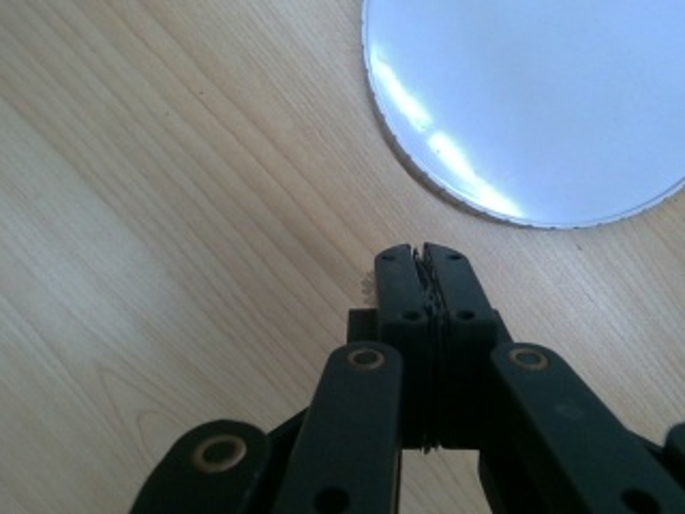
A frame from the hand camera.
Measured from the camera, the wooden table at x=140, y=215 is 22 cm away.
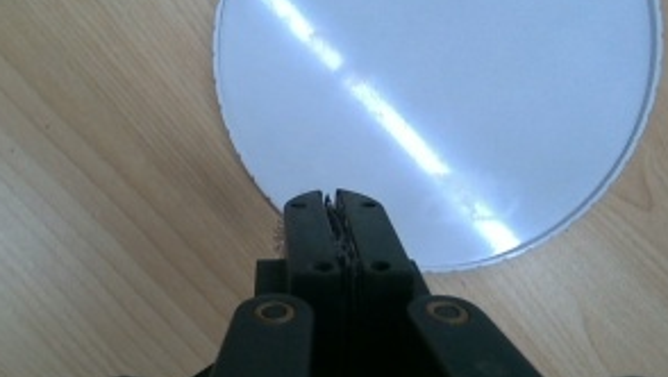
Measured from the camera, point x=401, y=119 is 20 cm away.
